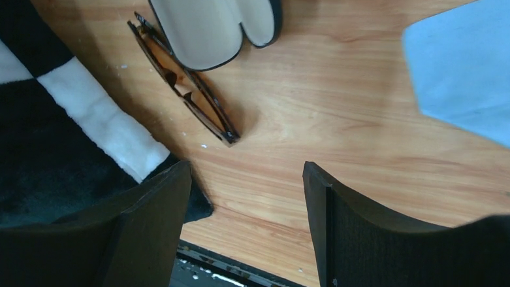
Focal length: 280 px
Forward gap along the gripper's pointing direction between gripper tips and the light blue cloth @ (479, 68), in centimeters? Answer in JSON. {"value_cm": 7}
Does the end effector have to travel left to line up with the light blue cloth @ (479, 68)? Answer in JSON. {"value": false}
